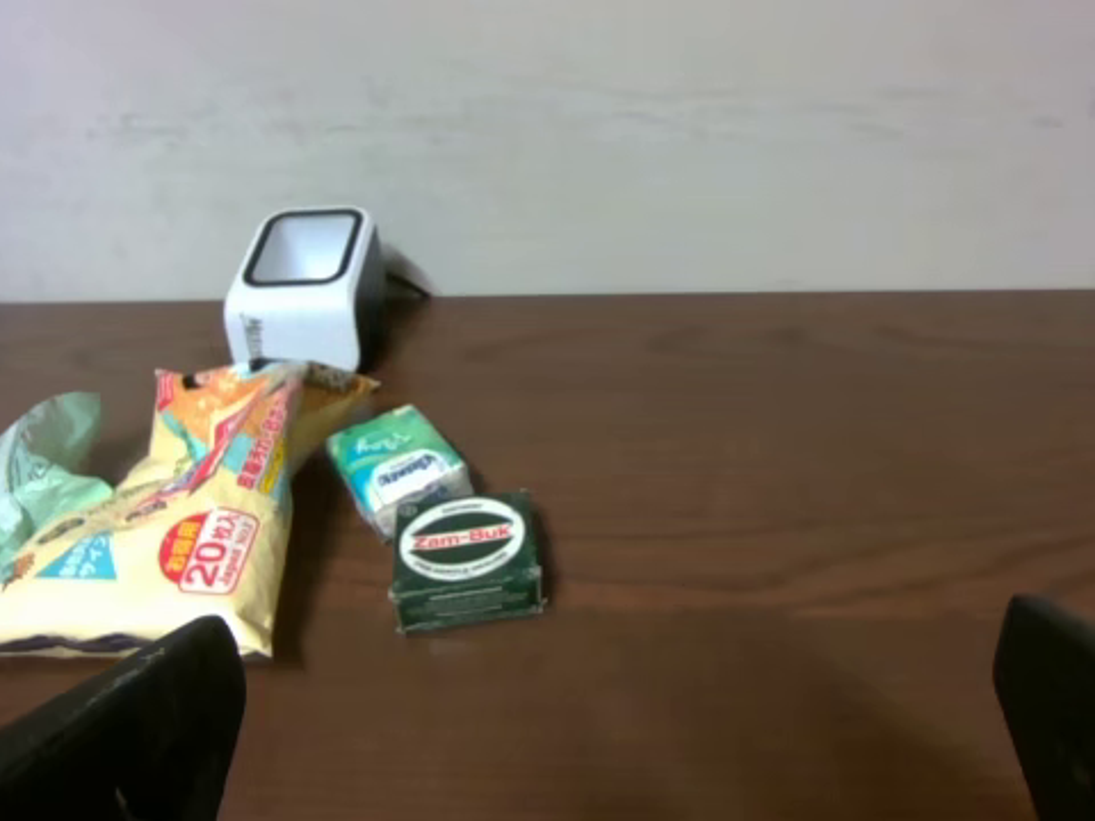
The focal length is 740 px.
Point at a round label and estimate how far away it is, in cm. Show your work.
Location: (461, 539)
Edge pixels: (399, 548), (523, 532)
Apparent size = √((523 − 399)² + (548 − 532)²) = 125 px
True size ≈ 5.5 cm
Distance from the camera = focal length × true size ÷ apparent size = 740 × 5.5 ÷ 125 = 32.6 cm
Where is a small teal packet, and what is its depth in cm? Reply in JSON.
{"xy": [21, 491], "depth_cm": 34.5}
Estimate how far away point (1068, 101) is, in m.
0.515
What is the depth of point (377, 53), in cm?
52.8
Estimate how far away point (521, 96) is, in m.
0.537
